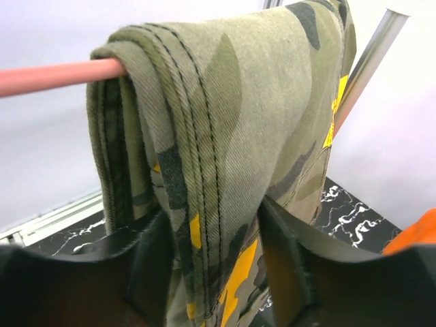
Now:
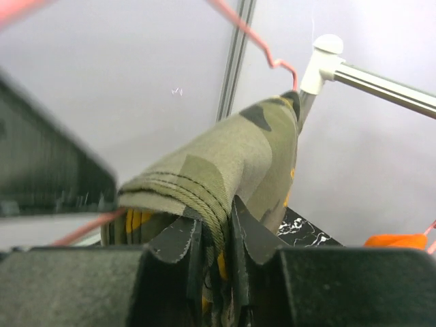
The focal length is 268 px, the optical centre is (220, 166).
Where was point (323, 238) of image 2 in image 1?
[361, 209]
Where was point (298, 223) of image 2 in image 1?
[333, 191]
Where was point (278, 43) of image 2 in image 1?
out of view
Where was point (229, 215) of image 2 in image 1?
on the gripper
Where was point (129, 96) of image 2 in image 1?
hidden
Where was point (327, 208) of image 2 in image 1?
[369, 176]
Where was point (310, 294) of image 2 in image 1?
on the gripper
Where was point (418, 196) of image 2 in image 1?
out of view
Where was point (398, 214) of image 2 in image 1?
out of view
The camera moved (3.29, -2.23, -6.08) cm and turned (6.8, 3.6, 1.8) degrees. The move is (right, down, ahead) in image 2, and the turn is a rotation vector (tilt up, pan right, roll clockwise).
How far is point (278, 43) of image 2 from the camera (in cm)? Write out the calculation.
In image 1: out of view, so can't triangulate
Estimated depth: about 64.1 cm
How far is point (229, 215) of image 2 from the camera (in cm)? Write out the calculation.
In image 1: it moves with the camera, so can't triangulate
Estimated depth: about 11.4 cm
